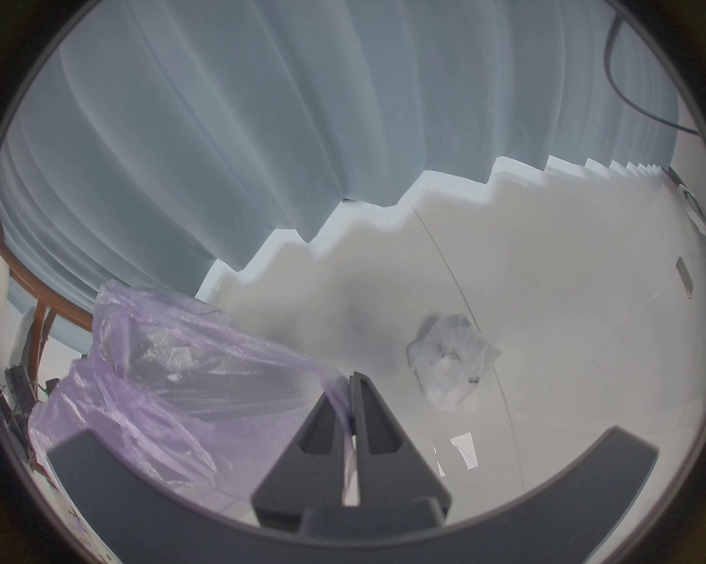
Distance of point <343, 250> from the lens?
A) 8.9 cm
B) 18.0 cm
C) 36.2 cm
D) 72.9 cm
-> C
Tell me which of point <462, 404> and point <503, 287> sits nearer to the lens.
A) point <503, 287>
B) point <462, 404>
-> B
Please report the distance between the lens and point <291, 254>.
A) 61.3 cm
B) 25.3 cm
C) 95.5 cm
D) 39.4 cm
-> D
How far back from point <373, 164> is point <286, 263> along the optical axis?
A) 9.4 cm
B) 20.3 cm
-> A
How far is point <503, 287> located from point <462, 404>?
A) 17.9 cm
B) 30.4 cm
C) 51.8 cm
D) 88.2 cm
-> A
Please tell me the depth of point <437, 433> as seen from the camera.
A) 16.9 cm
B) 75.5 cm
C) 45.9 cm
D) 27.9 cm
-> A
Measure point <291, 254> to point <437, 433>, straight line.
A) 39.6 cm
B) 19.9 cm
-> A
